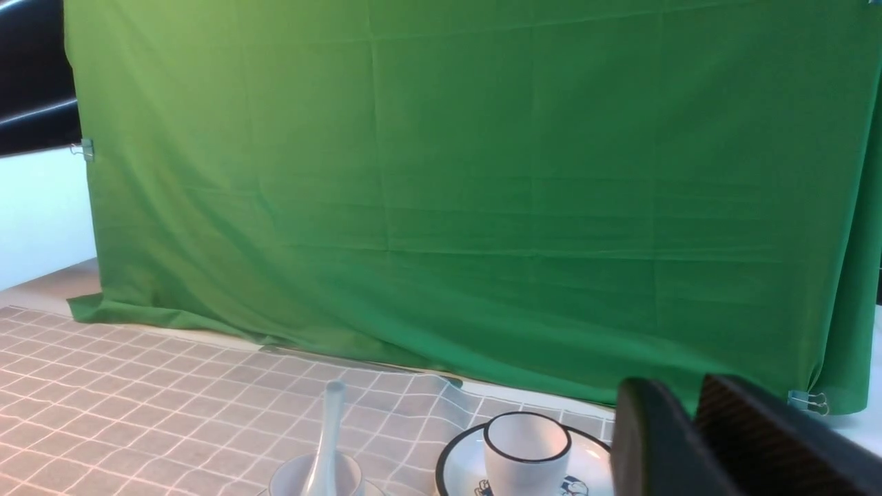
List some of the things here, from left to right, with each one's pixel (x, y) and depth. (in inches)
1. white plate: [460, 470]; 24.5 in
2. white cup: [526, 453]; 21.7 in
3. green cloth backdrop: [575, 198]; 28.0 in
4. metal binder clip: [817, 404]; 27.0 in

